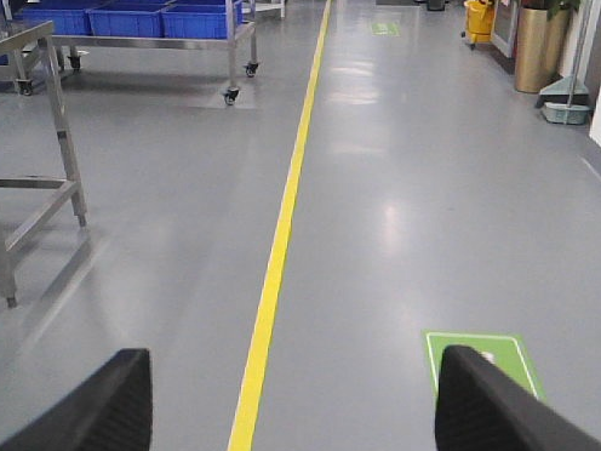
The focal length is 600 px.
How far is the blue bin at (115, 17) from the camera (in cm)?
402.9
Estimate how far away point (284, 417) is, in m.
1.527
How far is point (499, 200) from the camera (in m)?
2.676
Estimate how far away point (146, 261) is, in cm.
220.5
